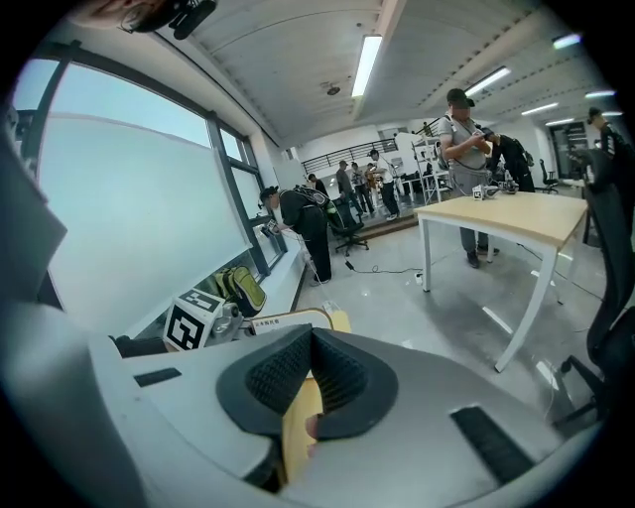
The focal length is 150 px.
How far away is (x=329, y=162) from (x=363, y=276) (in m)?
4.436

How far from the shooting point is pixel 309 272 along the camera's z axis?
91.84 inches

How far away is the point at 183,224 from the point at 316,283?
1583mm

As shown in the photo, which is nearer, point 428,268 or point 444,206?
point 444,206

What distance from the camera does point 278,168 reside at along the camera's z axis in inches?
86.85

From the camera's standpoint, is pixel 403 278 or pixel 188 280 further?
pixel 403 278

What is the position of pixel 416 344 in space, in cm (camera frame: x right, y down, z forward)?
(67.1, 60.0, 78.8)

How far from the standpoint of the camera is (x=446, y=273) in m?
1.229

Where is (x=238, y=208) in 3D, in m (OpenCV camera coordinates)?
(-0.850, -0.506, 1.535)

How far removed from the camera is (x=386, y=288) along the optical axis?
141.6cm

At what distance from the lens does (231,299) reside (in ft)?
3.142

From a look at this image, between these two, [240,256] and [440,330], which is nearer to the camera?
[440,330]

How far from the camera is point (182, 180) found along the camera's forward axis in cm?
89.4

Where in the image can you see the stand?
(286,320)

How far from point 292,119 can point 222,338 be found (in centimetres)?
355.7

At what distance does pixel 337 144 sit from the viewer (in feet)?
14.976

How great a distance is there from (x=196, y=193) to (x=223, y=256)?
60.5 cm

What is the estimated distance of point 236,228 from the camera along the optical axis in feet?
4.992
